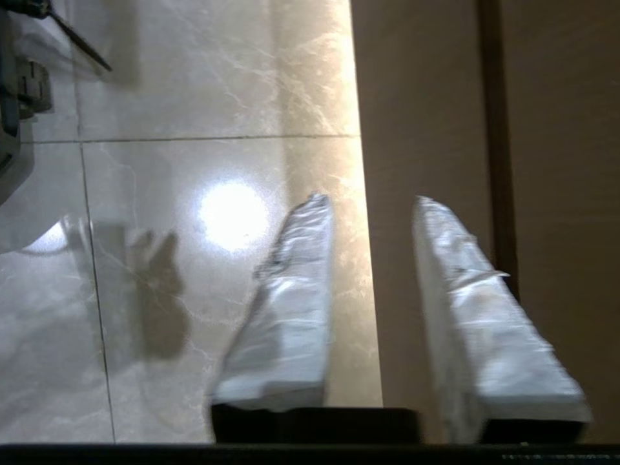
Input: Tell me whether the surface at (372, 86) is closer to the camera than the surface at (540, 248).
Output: no
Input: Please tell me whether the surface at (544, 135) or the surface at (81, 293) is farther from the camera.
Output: The surface at (81, 293), it's more distant.
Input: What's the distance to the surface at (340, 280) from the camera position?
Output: The camera is 84.2 cm from the surface at (340, 280).
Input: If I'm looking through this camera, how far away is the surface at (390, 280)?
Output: The surface at (390, 280) sits about 57.6 cm away.
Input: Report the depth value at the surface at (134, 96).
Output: That's 73.5 cm.
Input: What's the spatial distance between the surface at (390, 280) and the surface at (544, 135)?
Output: I get 32.1 cm.
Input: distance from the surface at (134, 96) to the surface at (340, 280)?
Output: roughly 50.5 cm
